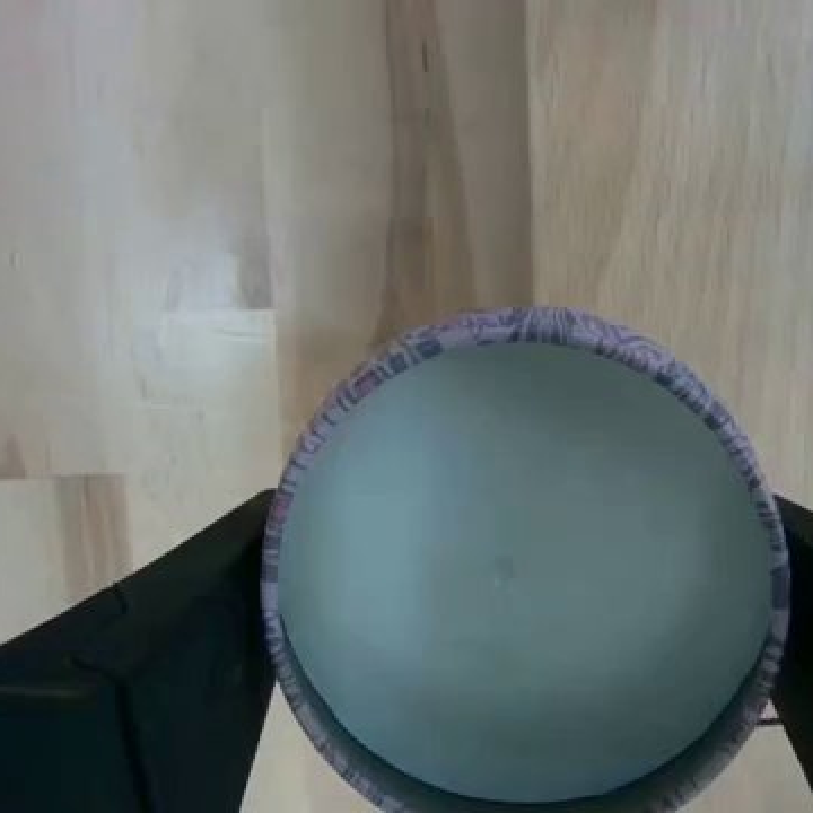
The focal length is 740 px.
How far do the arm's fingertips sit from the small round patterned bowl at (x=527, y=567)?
Roughly 20 millimetres
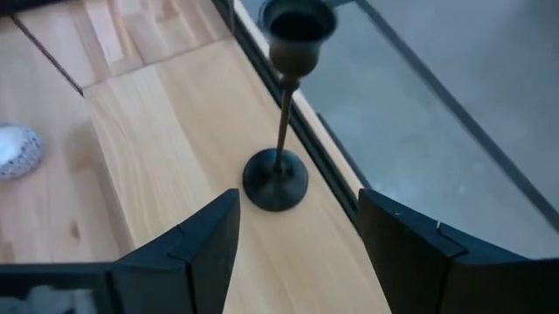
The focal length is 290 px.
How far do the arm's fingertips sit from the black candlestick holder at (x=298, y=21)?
Roughly 79 millimetres
